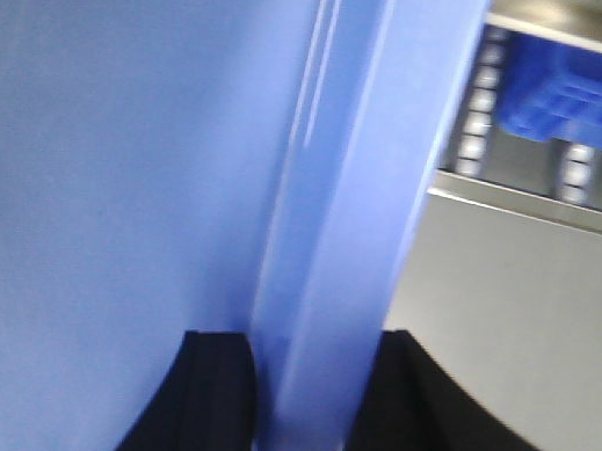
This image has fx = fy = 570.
> From where the camera is, is the point at [104, 335] the more distant one compared to the point at [226, 341]? Format: JSON
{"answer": true}
> Does the point at [441, 97] or the point at [181, 166] sit farther from the camera? Format: JSON
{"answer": "point at [181, 166]"}
> From this vantage point, how far off is the point at [418, 157] in metres? Round it. Format: JSON
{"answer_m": 0.09}
> Report the depth value at the point at [205, 327]. Report lengths in metres. Round it. Format: JSON
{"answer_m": 0.15}
> Estimate how far from the lens the point at [274, 187] is. Report lengths in metres. Round it. Format: JSON
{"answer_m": 0.15}
